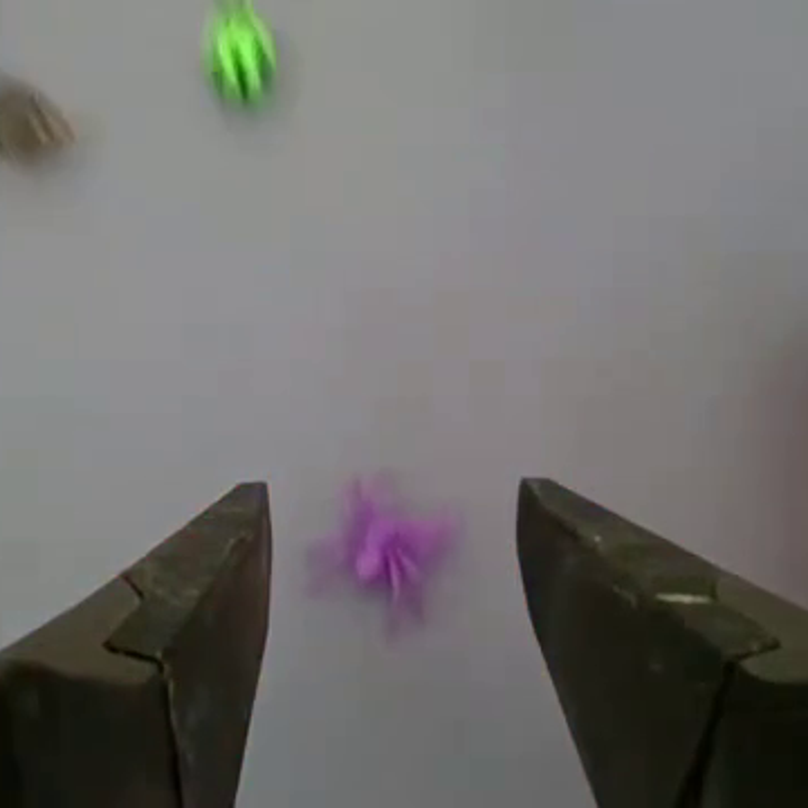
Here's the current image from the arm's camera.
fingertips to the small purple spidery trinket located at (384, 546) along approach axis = 44 mm
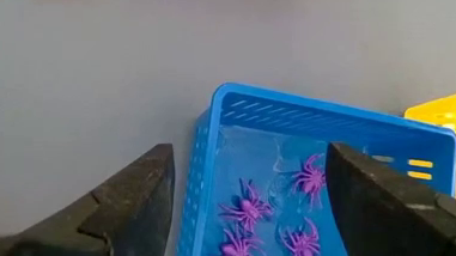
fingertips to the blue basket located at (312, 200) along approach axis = 111 mm
